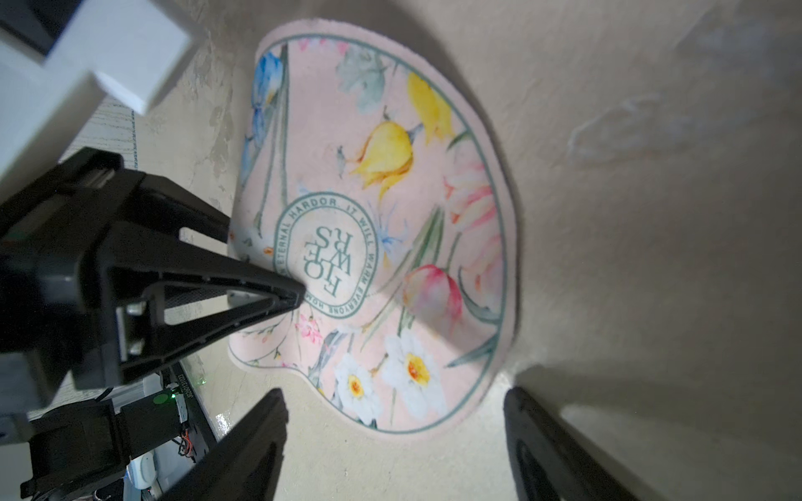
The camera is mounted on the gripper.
Query: In the tool frame, what is the left/right and up/down move toward the pale pink flower-printed coaster at (374,202)?
Result: 10 mm left; 52 mm up.
Query: How far forward is the pale pink flower-printed coaster at (374,202), measured from the fingertips along where the gripper points?
Result: 50 mm.
